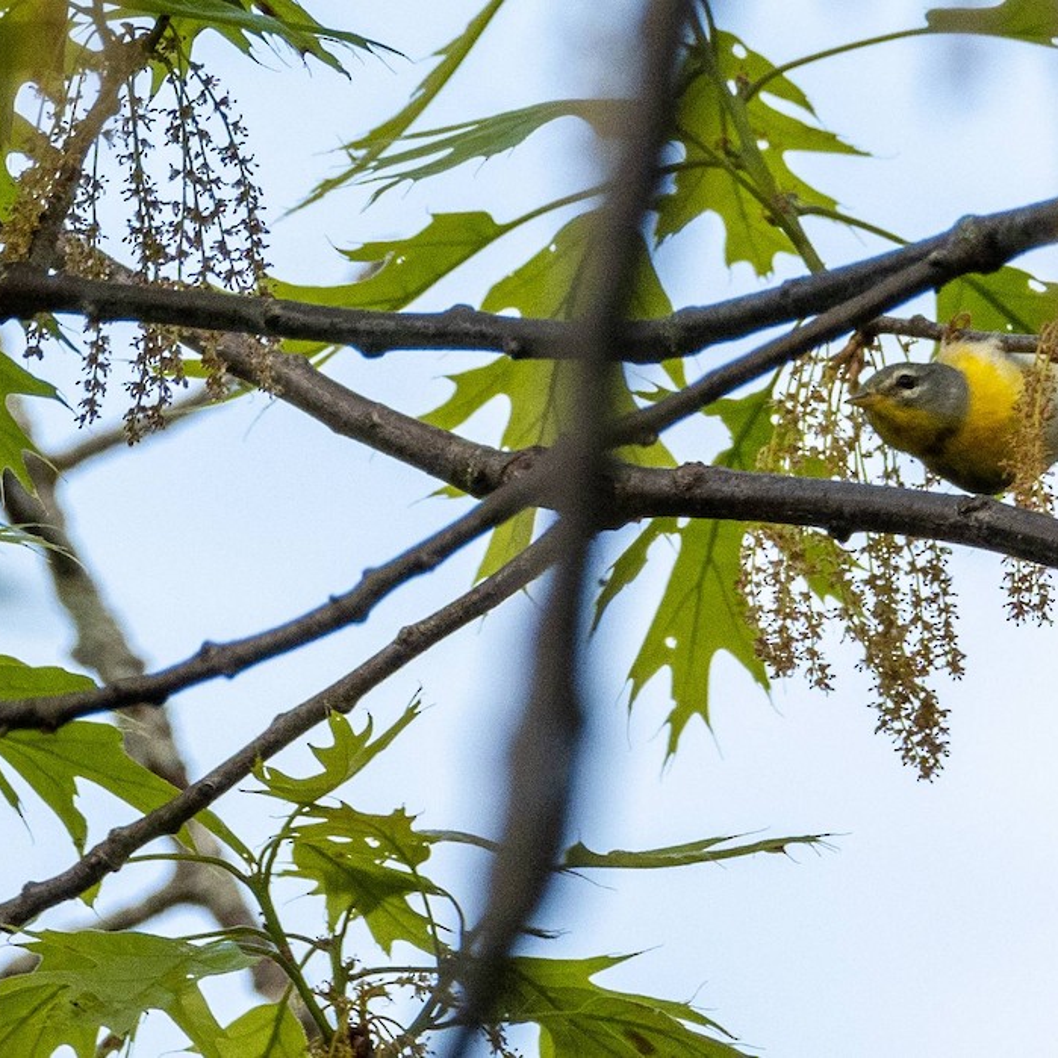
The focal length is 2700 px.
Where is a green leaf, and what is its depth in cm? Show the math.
Pixel: (542, 377)
Edge pixels: (477, 577), (589, 214)
Span in pixels = √((589 − 477)² + (577 − 214)²) = 380 px
Real span ≈ 10.6 cm
Depth = focal length × real span / span in pixels = 2700 × 10.6 / 380 = 75.3 cm
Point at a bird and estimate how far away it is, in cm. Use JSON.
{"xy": [975, 409], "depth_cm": 72.4}
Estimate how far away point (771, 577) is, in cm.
61.9
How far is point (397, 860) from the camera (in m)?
0.607
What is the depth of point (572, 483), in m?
0.332
